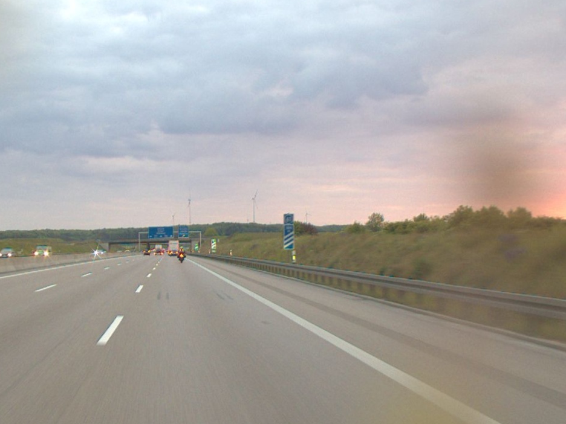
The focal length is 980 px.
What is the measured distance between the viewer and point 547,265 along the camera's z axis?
25450 mm

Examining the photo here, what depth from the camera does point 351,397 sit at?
32.6 ft

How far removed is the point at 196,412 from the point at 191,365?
141 inches

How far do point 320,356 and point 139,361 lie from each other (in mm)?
2570

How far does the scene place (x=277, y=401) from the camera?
9.56 meters

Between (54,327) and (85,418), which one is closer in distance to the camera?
(85,418)

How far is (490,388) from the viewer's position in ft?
35.3

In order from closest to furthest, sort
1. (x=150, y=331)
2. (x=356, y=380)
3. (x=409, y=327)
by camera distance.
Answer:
1. (x=356, y=380)
2. (x=150, y=331)
3. (x=409, y=327)

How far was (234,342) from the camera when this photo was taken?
1547 cm

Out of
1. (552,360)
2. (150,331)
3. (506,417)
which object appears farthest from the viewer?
(150,331)

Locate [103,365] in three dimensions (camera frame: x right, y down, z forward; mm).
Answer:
(-2289, 1865, 12234)

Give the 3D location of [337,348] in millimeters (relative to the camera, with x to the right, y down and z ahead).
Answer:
(808, 1960, 14810)

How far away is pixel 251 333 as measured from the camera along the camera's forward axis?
17.1 metres

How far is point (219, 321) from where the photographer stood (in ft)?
63.7

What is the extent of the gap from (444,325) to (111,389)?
10.7 m

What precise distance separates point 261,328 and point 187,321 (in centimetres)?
232

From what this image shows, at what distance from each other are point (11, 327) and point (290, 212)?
4556 centimetres

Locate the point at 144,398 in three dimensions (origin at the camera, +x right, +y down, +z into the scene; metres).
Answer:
(-1.38, 1.77, 9.62)

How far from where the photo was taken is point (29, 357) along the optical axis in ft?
42.6

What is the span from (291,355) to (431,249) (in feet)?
79.8

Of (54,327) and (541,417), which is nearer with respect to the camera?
(541,417)

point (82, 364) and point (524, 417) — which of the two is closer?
point (524, 417)

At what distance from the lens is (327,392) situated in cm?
1024
